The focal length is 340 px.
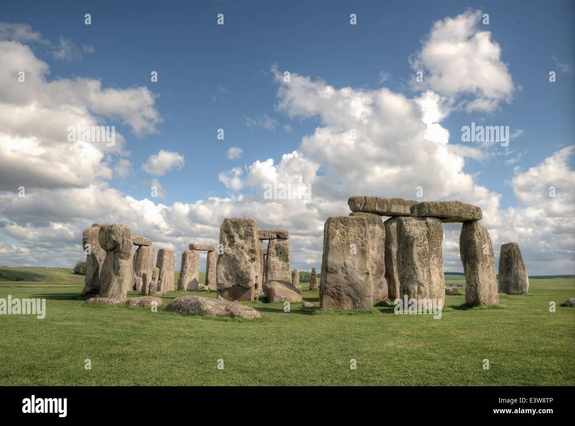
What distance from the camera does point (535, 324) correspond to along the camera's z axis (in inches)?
317

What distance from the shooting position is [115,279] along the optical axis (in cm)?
1328

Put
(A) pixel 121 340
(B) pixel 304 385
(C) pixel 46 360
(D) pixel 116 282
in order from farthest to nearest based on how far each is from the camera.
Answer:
(D) pixel 116 282 → (A) pixel 121 340 → (C) pixel 46 360 → (B) pixel 304 385

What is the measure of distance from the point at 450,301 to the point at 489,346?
9.18 metres

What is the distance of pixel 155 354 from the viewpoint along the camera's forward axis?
5.62m

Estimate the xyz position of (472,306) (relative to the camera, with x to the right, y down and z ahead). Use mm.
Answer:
(6291, 3172, 11672)

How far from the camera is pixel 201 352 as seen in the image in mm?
5781

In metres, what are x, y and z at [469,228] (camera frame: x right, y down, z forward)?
(6.42, 0.54, 12.08)

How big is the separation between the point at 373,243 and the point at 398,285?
7.52 ft

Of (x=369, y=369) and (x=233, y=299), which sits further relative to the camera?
(x=233, y=299)

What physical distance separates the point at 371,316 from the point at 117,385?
7.72m

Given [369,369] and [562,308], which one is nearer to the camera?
[369,369]

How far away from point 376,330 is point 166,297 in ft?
42.9

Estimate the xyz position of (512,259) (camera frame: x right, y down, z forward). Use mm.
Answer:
(12064, 2515, 18422)

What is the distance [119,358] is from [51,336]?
2240mm

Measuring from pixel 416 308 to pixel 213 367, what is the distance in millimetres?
8005

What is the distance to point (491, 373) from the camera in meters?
4.80

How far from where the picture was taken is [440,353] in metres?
5.75

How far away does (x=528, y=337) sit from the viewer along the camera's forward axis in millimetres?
6750

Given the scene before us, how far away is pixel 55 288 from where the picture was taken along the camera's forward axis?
22391 millimetres

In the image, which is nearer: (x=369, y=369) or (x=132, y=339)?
(x=369, y=369)

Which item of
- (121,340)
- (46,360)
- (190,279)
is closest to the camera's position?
(46,360)

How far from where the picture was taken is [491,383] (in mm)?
4441
